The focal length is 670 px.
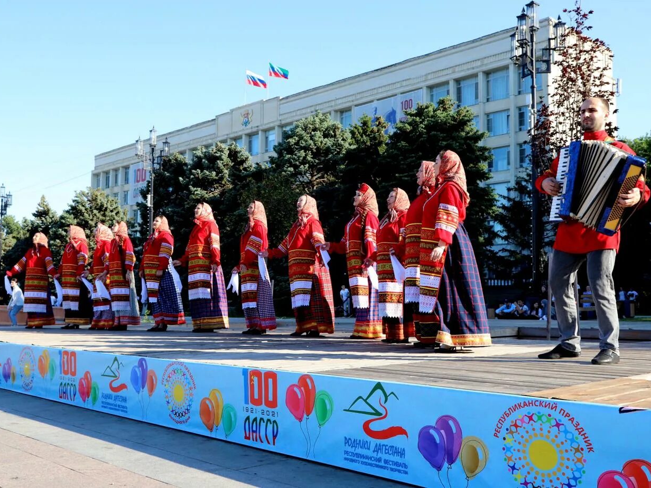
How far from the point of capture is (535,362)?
196 inches

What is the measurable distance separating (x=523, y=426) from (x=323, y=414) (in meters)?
1.32

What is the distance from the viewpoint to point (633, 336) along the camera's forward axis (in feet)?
28.3

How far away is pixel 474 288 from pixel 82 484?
3.80 metres

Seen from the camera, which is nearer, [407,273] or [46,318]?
[407,273]

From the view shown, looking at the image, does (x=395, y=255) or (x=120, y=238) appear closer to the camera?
(x=395, y=255)

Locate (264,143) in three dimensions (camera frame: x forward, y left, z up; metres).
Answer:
(54.42, 4.92, 8.18)

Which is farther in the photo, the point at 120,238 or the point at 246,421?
the point at 120,238

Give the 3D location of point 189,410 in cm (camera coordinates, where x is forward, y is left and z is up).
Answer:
(486, 99, -121)

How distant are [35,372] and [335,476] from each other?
14.4 feet

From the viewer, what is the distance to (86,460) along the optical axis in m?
4.05

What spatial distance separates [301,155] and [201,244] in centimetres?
2134

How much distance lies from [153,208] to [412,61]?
18.9 metres

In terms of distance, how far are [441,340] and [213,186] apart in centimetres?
3074

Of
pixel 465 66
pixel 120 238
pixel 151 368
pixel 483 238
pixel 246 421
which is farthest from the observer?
pixel 465 66

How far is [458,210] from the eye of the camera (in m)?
6.13

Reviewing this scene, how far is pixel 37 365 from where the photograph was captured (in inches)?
268

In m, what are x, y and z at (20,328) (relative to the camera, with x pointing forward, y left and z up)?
(14.32, 6.53, -1.82)

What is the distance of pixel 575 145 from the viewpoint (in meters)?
4.87

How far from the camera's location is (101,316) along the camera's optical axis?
1267cm

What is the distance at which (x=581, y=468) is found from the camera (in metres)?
2.66

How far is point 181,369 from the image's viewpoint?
493 cm

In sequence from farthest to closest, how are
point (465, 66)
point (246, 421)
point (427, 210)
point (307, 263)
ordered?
point (465, 66), point (307, 263), point (427, 210), point (246, 421)
